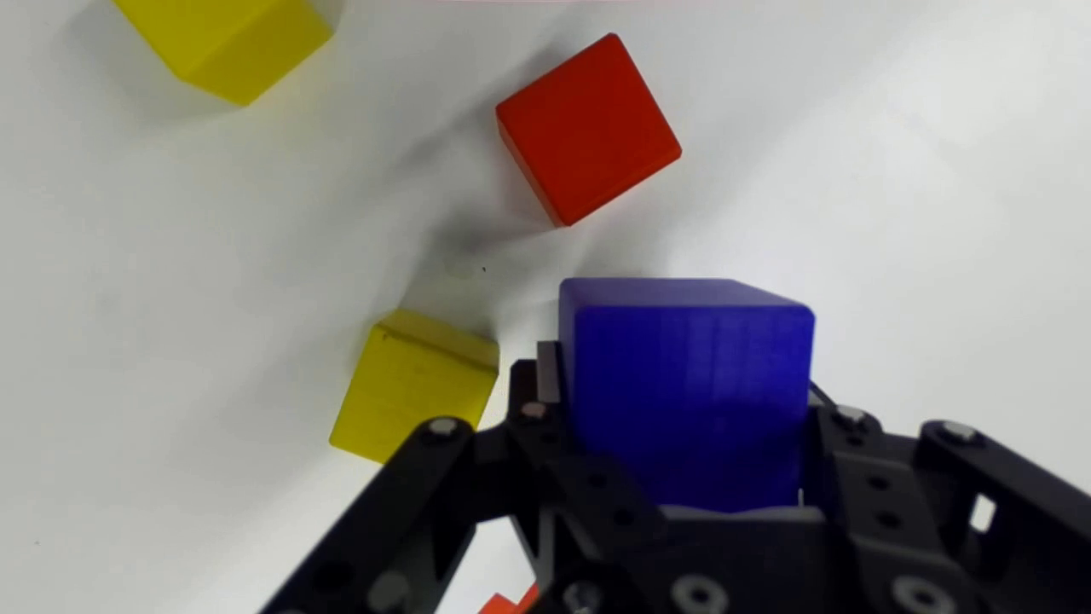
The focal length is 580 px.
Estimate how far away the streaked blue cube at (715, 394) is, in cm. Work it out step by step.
Physical size: about 5.2 cm
Endpoints: (568, 385), (807, 400)
Apparent size = sqrt((807 - 568)^2 + (400 - 385)^2) = 239 px
Distance = focal length * physical size / apparent size = 580 * 5.2 / 239 = 12.6 cm
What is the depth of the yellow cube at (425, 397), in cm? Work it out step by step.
Physical size: about 4.8 cm
Endpoints: (355, 371), (479, 418)
Apparent size = sqrt((479 - 355)^2 + (418 - 371)^2) = 133 px
Distance = focal length * physical size / apparent size = 580 * 4.8 / 133 = 20.9 cm
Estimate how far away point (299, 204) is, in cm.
25.2
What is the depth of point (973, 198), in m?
0.262
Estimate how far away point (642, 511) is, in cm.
8.9
